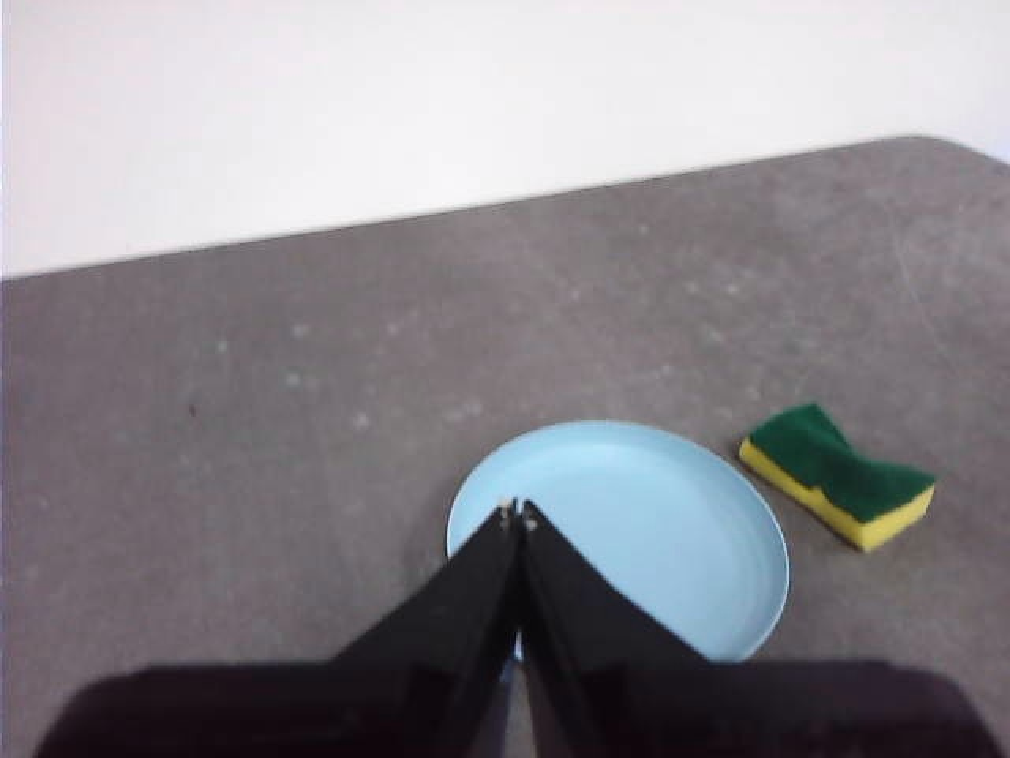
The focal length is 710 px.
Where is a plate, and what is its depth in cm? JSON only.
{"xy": [632, 529], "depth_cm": 46.0}
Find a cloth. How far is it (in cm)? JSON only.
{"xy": [837, 476], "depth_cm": 46.7}
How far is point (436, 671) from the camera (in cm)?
6.7
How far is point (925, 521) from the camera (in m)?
0.479
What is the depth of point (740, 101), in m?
0.919
